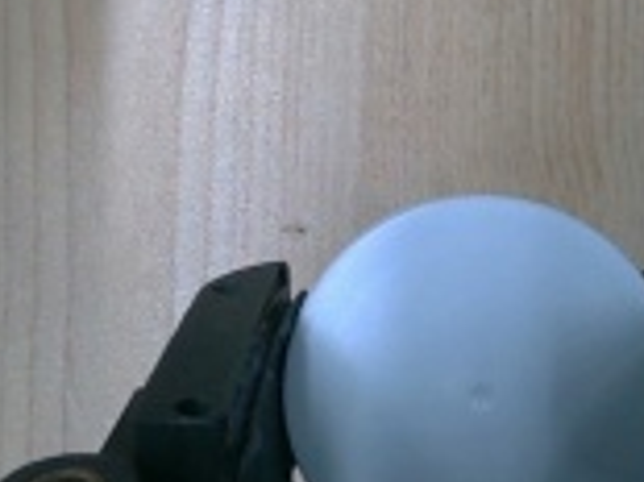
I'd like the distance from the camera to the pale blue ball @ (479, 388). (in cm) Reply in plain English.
The estimated depth of the pale blue ball @ (479, 388) from the camera is 8.3cm.
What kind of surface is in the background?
It is a light surface with a wood grain.
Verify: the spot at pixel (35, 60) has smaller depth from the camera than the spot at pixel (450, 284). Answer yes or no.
no
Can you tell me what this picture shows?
A smooth, pale blue rounded object sits against a black gripper finger, with a light wood-grain surface behind them.
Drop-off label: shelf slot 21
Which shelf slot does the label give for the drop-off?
Shelf slot 21
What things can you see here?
I can see a pale blue ball-like object, a black gripper finger and a wood-grain surface.
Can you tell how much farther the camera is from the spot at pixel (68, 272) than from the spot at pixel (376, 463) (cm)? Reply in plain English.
Seen from the camera, the spot at pixel (68, 272) lies further off than the spot at pixel (376, 463) by about 6.5cm.
